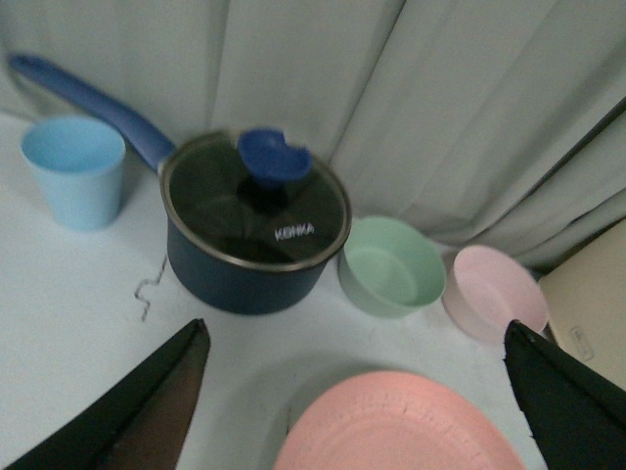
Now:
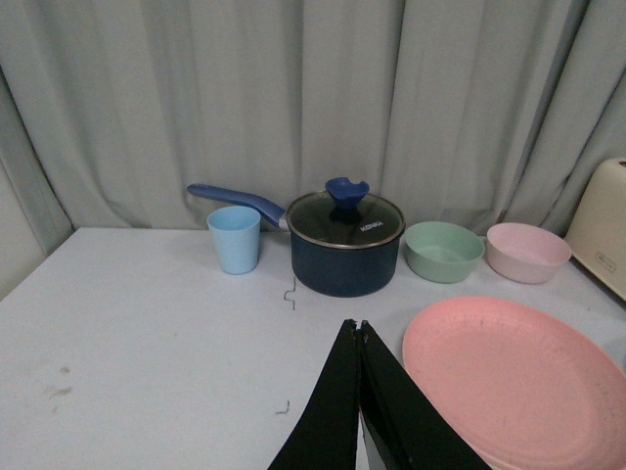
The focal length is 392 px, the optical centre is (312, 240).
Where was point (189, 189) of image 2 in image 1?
[13, 62]
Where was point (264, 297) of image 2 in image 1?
[104, 285]
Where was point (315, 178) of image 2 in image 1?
[237, 110]
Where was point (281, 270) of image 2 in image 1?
[150, 239]
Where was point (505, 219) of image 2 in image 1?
[484, 238]
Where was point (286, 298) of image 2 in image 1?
[138, 294]
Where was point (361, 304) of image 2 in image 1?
[250, 330]
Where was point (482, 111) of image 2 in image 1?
[528, 90]
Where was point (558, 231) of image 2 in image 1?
[539, 266]
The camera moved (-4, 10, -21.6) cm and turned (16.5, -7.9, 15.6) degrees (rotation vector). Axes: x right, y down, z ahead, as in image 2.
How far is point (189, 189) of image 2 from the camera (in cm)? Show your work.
In image 1: (13, 62)
Lens distortion: small
With the camera's turn undone = (13, 62) rotated by (-16.5, 7.9, -15.6) degrees = (86, 260)
Disparity in x = 86 - 189 = -103 px
Pixels from centre = 86 - 312 = -226 px
Depth = (focal length * move right - pixels from centre * move ahead) / disparity = (392 * (-4) - (-226) * (-21.6)) / (-103) = (-1568 - 4881.6) / (-103) = -6449.6 / (-103) = 62.6 cm
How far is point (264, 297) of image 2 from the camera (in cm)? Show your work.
In image 1: (104, 285)
Lens distortion: small
With the camera's turn undone = (104, 285) rotated by (-16.5, 7.9, -15.6) degrees = (188, 450)
Disparity in y = 450 - 297 = 153 px
Pixels from centre = 450 - 240 = 210 px
Depth = (focal length * move down - pixels from centre * move ahead) / disparity = (392 * 10 - 210 * (-21.6)) / 153 = (3920 - (-4536)) / 153 = 8456 / 153 = 55.3 cm
